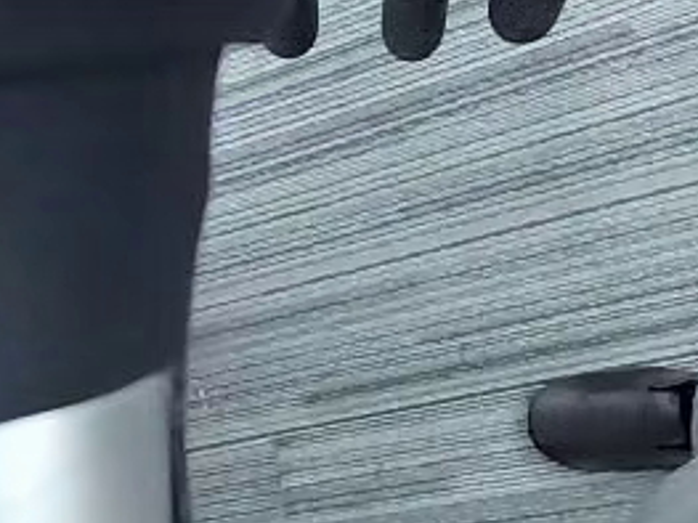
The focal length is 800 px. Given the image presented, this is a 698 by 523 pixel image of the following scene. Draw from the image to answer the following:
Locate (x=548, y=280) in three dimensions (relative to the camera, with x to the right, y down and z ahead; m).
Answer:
(0.147, 0.013, 0.606)

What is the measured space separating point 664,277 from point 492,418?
0.518ft

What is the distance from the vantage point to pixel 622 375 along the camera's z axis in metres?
0.560

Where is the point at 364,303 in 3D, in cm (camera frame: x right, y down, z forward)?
(1.2, 3.4, 64.9)

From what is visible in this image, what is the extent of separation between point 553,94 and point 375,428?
0.294m

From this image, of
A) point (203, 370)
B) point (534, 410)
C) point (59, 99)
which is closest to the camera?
point (59, 99)

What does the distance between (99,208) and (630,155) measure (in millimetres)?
595

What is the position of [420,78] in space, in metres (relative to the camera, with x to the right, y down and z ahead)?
(0.059, -0.153, 0.665)

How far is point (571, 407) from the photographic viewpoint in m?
0.563

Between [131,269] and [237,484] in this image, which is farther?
[237,484]

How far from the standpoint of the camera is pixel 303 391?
2.149 feet

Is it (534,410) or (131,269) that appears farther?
(534,410)

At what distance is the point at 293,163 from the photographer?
69.1 centimetres

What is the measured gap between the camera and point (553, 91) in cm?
62.7

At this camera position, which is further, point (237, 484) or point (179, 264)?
point (237, 484)

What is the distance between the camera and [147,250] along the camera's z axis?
0.059 meters

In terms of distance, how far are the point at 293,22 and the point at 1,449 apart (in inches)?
5.23

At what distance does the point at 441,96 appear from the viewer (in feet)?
2.152

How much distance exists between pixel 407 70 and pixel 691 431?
0.347m

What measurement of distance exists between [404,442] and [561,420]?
121mm

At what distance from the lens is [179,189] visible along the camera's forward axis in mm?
61

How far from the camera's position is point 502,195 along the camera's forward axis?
627 mm

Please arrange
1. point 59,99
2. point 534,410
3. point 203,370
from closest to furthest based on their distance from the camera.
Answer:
point 59,99
point 534,410
point 203,370
